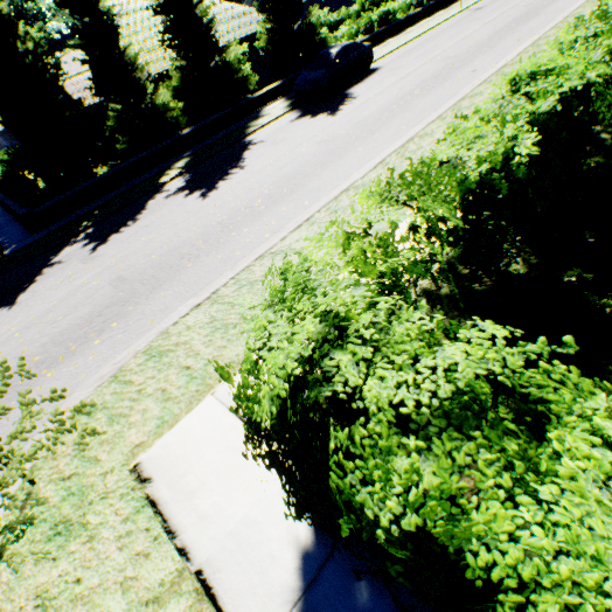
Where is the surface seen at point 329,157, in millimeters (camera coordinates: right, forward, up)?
(672, 10655, 4364)

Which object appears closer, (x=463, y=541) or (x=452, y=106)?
(x=463, y=541)

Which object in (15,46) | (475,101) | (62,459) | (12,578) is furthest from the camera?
(15,46)

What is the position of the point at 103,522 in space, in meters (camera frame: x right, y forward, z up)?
(-2.13, 3.94, -2.24)

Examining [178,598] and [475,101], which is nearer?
[178,598]

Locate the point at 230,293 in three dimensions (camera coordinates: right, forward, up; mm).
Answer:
(-1347, 6524, 237)

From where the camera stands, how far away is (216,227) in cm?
927

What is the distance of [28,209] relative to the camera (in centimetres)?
1398

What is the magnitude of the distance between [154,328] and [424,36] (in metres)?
24.3

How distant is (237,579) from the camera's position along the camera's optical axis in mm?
3223

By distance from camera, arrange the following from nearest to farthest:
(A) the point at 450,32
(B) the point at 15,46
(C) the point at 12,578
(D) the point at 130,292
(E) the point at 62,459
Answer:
(C) the point at 12,578
(E) the point at 62,459
(D) the point at 130,292
(B) the point at 15,46
(A) the point at 450,32

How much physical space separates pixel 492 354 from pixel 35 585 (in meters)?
4.63

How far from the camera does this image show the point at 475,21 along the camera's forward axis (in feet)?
65.5

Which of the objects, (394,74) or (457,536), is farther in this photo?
(394,74)

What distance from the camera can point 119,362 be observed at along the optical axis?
241 inches

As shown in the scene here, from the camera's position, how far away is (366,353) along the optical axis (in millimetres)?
2456

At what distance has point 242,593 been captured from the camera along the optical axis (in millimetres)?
3142

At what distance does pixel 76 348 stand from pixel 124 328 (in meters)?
0.97

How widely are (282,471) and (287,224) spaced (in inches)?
238

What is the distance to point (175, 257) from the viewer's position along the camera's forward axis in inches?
340

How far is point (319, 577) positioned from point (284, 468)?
89 centimetres

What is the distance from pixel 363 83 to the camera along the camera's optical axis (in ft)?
55.4

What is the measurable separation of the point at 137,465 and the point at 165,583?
4.49 feet
